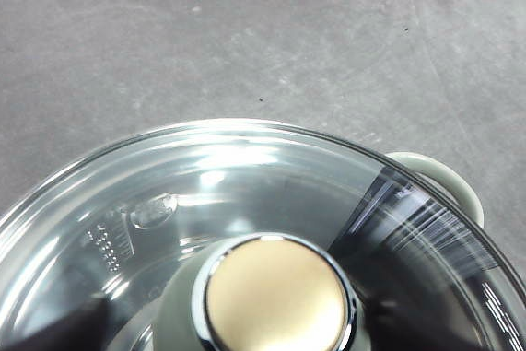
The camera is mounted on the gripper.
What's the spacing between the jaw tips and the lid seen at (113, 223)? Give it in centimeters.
About 9.7 cm.
